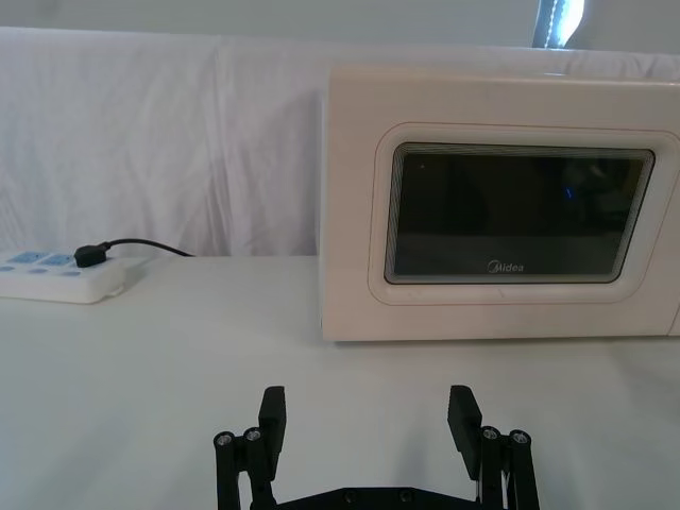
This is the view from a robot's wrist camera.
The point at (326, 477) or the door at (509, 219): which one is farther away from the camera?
The door at (509, 219)
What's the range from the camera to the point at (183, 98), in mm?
Around 599 millimetres
